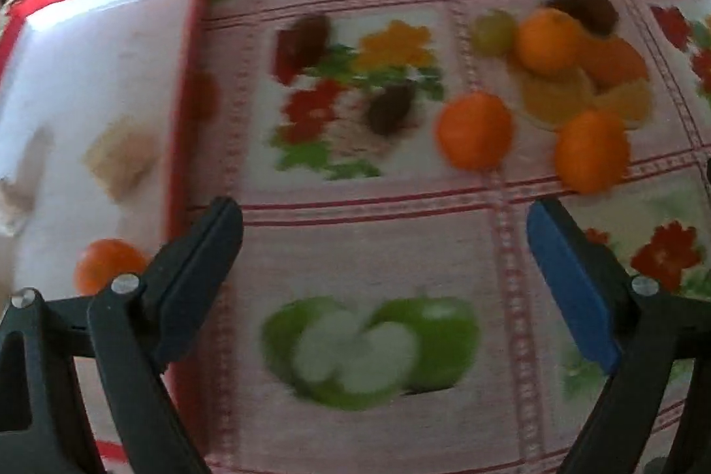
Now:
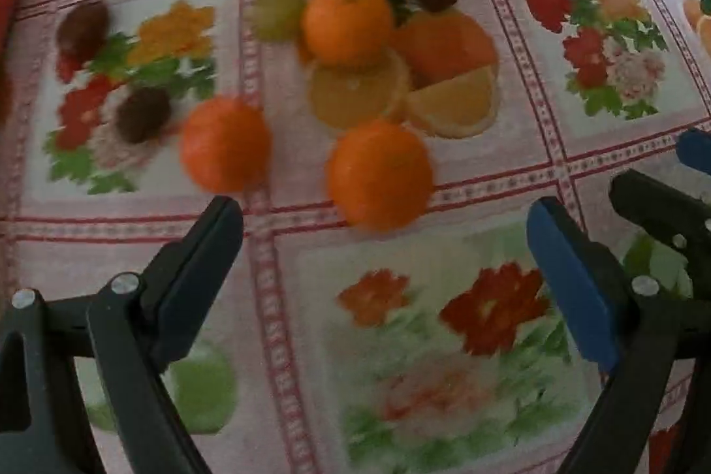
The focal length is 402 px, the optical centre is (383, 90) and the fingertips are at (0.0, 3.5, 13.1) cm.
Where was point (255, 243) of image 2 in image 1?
[495, 212]
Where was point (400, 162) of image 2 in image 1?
[612, 142]
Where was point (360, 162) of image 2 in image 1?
[584, 142]
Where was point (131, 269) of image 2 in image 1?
[378, 243]
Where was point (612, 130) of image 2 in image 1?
out of view
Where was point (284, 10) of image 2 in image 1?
[499, 31]
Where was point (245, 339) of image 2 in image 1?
[486, 294]
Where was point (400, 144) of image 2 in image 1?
[609, 127]
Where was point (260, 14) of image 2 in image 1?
[479, 33]
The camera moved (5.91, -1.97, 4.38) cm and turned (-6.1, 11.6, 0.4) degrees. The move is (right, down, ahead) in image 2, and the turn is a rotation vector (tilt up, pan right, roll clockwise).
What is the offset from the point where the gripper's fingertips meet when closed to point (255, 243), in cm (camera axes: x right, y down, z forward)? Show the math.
Match in image 1: (495, 212)
Lens distortion: too large to triangulate
Estimated depth ≈ 12.9 cm
Right of the camera ≈ -4.5 cm
Down from the camera ≈ 5.4 cm
From the fingertips = (right, down, depth) − fingertips = (-4.5, 5.4, 12.9) − (0.0, 3.5, 13.1) = (-4.5, 1.9, -0.2) cm
If I closed now, would that point be between the fingertips? no
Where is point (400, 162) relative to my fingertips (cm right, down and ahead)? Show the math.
Match in image 1: (612, 142)
Lens distortion: too large to triangulate
Estimated depth ≈ 12.4 cm
Right of the camera = (x − centre x) × depth ÷ focal length = (400 − 383) × 12.4 ÷ 402 = 0.5 cm
Down from the camera = (y − centre y) × depth ÷ focal length = (162 − 90) × 12.4 ÷ 402 = 2.2 cm
From the fingertips = (right, down, depth) − fingertips = (0.5, 2.2, 12.4) − (0.0, 3.5, 13.1) = (0.5, -1.3, -0.7) cm
If I closed now, would that point be between the fingertips? maybe
